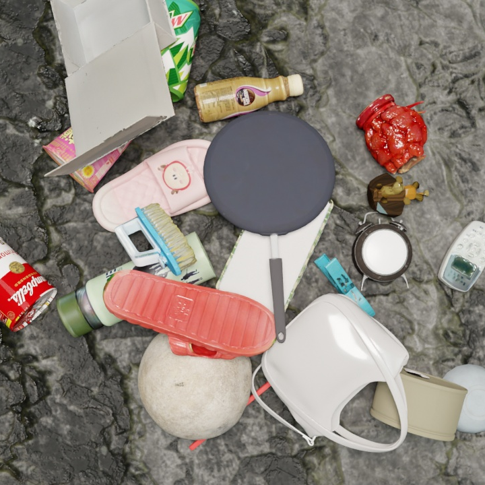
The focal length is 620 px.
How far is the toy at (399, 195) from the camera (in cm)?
95.9
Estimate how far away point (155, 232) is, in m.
0.840
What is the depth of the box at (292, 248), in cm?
94.9
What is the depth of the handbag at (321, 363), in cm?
87.7
